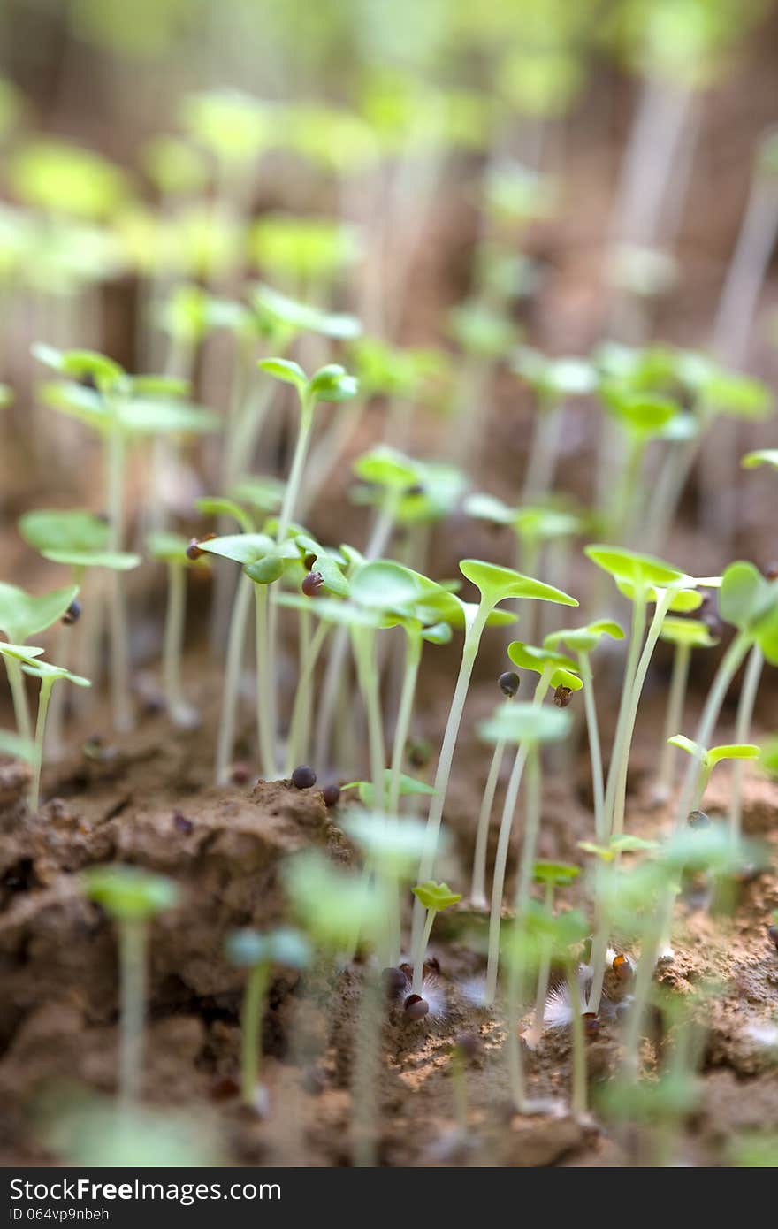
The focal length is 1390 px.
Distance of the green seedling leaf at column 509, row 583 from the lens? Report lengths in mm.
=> 123 millimetres.
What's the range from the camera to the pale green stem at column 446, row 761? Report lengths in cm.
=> 12.6 centimetres.
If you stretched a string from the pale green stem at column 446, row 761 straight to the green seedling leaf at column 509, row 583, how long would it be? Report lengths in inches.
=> 0.7 inches.
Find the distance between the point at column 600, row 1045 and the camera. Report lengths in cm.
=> 12.3 centimetres.
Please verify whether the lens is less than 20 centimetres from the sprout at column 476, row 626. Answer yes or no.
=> Yes.
